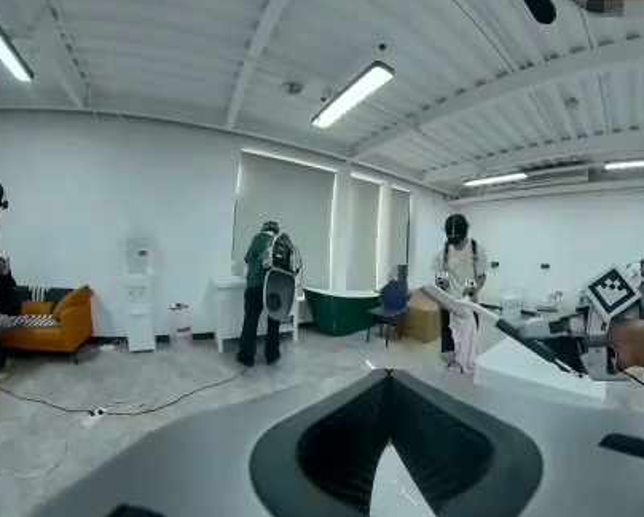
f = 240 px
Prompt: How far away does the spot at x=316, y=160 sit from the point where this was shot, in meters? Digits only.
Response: 3.762

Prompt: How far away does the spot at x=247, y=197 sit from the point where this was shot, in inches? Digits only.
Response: 132.7

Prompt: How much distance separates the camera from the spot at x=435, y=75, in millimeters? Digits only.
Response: 1711

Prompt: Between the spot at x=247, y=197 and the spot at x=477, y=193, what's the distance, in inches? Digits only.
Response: 175.8

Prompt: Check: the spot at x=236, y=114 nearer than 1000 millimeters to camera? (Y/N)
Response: N

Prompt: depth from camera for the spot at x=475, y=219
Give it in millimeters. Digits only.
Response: 4536

